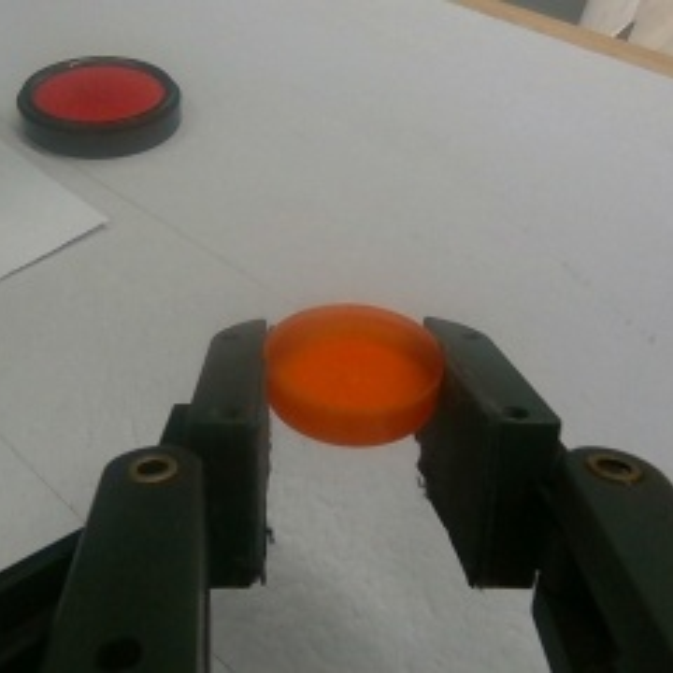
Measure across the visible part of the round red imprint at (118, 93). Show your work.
Physical size ≈ 5.4 cm
Edges: (35, 93), (164, 93)
Size in pixels = 164 - 35 = 129 px
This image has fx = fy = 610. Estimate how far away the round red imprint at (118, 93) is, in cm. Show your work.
Distance = focal length * physical size / size in pixels = 610 * 5.4 / 129 = 25.5 cm
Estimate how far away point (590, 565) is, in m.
0.059
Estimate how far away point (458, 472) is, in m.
0.080
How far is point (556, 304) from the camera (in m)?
0.208
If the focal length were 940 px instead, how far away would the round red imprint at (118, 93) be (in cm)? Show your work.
Distance = focal length * physical size / size in pixels = 940 * 5.4 / 129 = 39.3 cm
